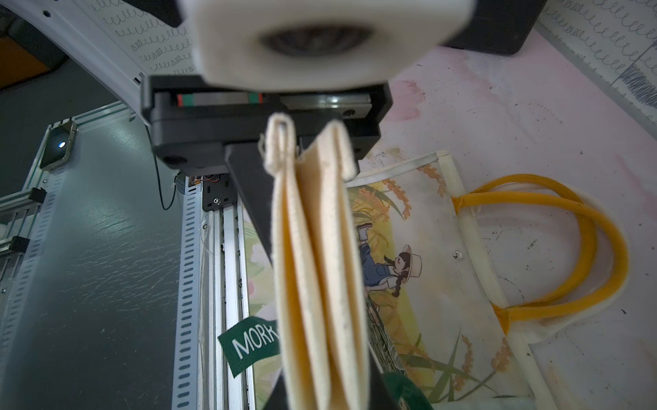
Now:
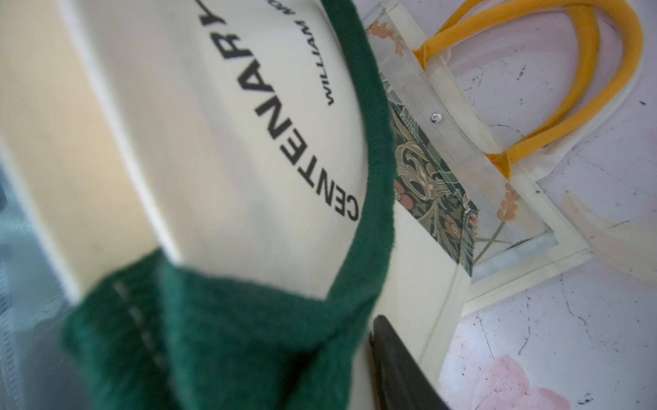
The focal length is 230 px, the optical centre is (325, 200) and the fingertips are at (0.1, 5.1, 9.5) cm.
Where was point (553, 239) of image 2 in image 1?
[533, 405]
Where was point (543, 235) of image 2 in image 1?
[526, 398]
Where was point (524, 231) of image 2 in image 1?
[510, 387]
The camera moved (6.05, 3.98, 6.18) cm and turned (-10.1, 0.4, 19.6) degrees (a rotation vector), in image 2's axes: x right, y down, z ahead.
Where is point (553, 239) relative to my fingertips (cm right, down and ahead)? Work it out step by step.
Same point in image 1: (533, 405)
Lens distortion: small, but non-square pixels can throw off triangulation
Estimated depth ≈ 21.4 cm
Right of the camera ≈ 21.3 cm
Down from the camera ≈ 3.4 cm
From the fingertips = (right, down, depth) − fingertips = (21.3, 3.4, 21.4) − (0.1, 5.1, 9.5) = (21.2, -1.7, 11.9) cm
Is that point where the fingertips would close? no
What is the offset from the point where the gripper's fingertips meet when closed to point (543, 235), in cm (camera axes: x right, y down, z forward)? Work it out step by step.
Same point in image 1: (526, 398)
Lens distortion: small, but non-square pixels can throw off triangulation
Estimated depth ≈ 21.6 cm
Right of the camera ≈ 20.6 cm
Down from the camera ≈ 3.1 cm
From the fingertips = (right, down, depth) − fingertips = (20.6, 3.1, 21.6) − (0.1, 5.1, 9.5) = (20.5, -2.0, 12.1) cm
Is that point where the fingertips would close? no
